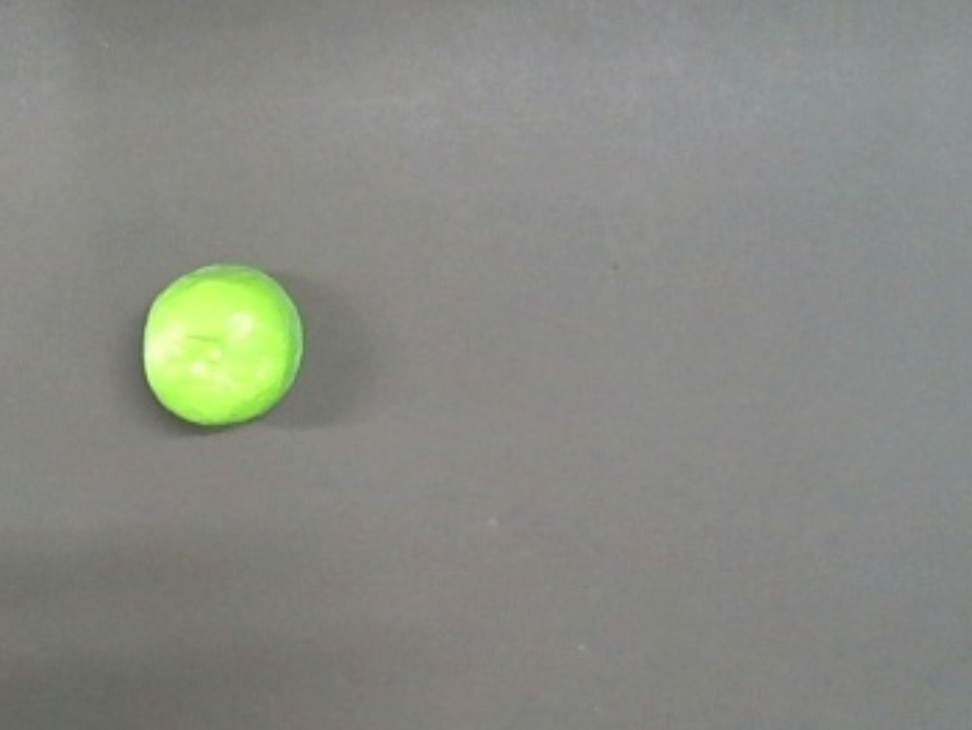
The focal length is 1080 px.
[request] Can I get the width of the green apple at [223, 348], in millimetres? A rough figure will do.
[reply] About 75 millimeters.
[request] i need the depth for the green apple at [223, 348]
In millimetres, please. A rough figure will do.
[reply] About 484 millimeters.
